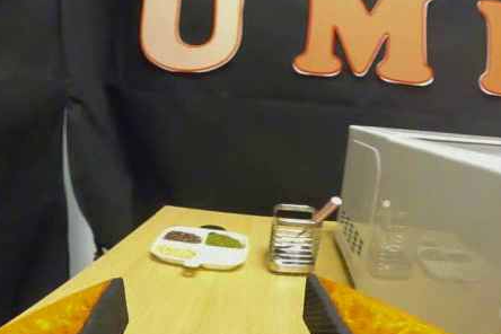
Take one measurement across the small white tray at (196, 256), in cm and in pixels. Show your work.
Real size ≈ 16.2 cm
Opposite edges: (152, 243), (247, 253)
Size in pixels = √((247 - 152)² + (253 - 243)²) = 96 px
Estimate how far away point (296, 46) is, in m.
0.884
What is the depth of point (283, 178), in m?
0.932
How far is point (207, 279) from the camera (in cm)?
49.1
